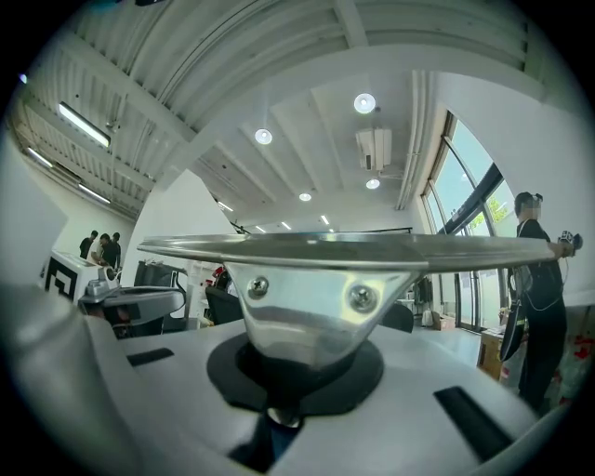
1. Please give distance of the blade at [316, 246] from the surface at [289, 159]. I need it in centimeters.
~544 centimeters
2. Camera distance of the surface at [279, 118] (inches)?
The depth is 129 inches.
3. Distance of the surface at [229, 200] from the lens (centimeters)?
It's roughly 652 centimeters from the lens.
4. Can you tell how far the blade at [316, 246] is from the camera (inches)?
Maybe 3 inches.
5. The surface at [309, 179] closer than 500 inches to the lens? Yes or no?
Yes
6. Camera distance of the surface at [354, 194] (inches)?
220 inches or so.
